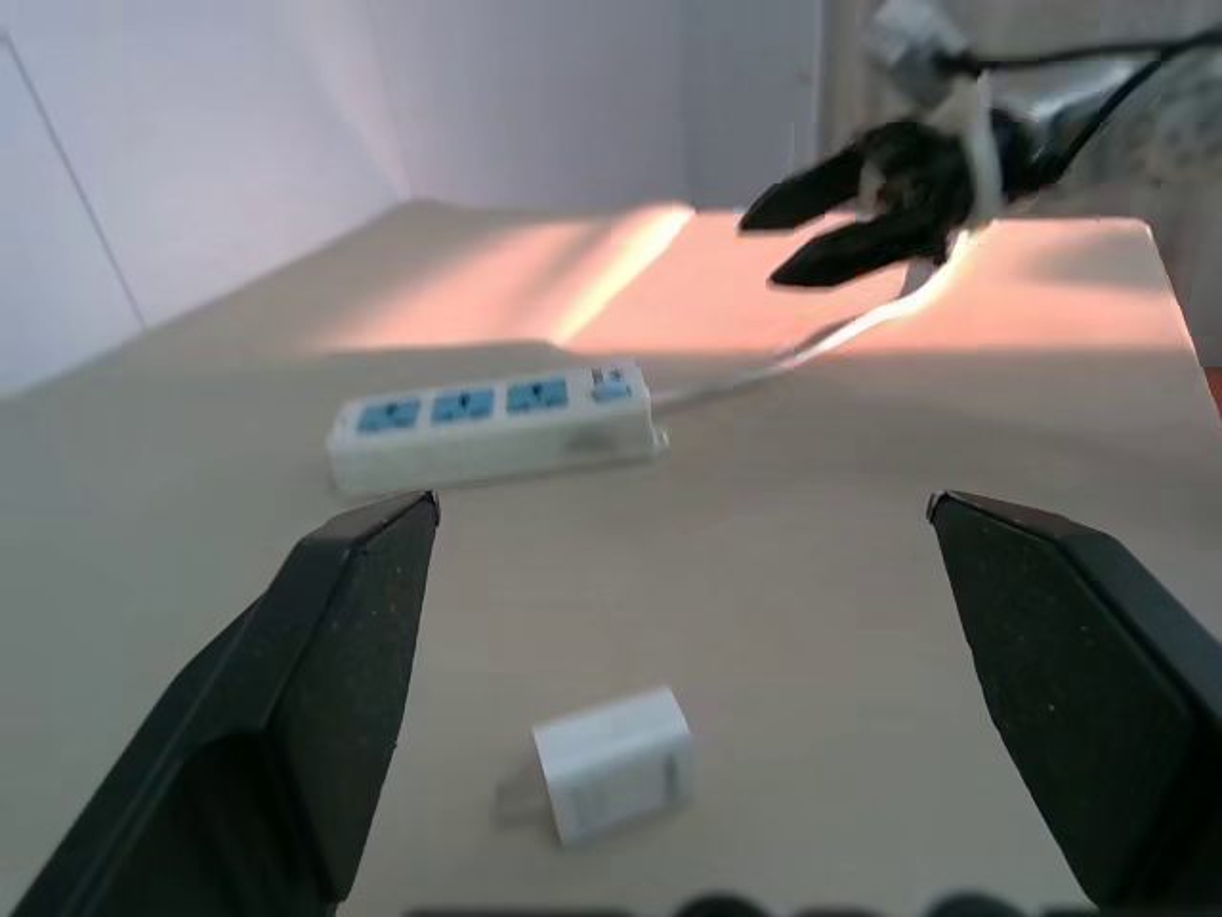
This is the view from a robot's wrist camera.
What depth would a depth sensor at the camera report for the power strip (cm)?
42
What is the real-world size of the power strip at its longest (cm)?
18
